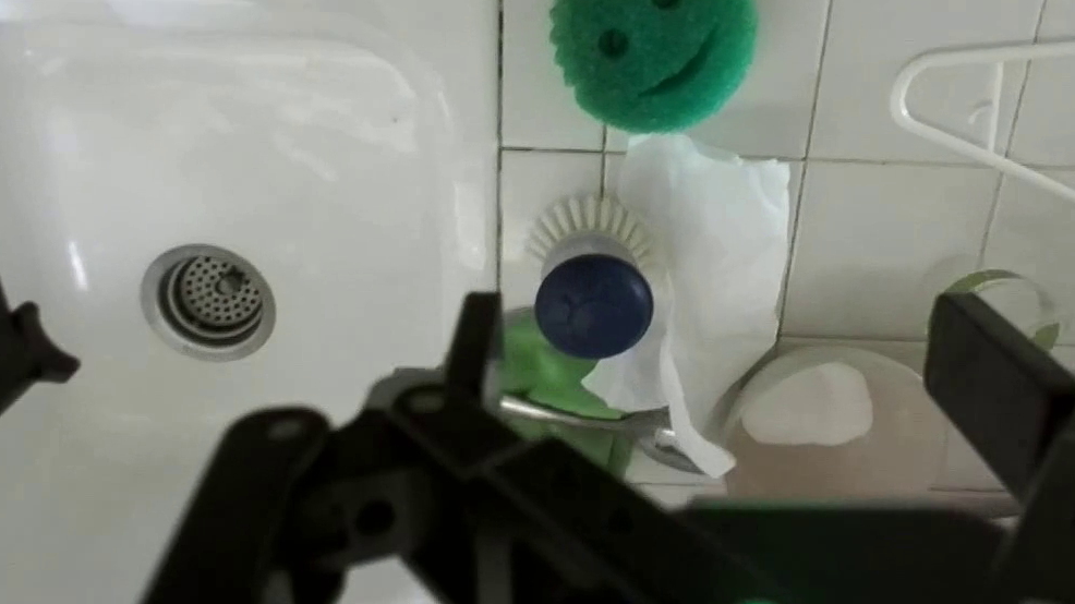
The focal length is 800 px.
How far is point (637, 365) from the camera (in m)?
0.45
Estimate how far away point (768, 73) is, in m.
0.42
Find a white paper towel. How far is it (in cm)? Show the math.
Pixel: (708, 198)
Opposite edges: (670, 413), (715, 151)
Span in pixels = sqrt((715 - 670)**2 + (413 - 151)**2) = 266 px
Physical span ~ 14.2 cm
Depth = focal length * physical span / span in pixels = 800 * 14.2 / 266 = 42.7 cm
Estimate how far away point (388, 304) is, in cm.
67.1
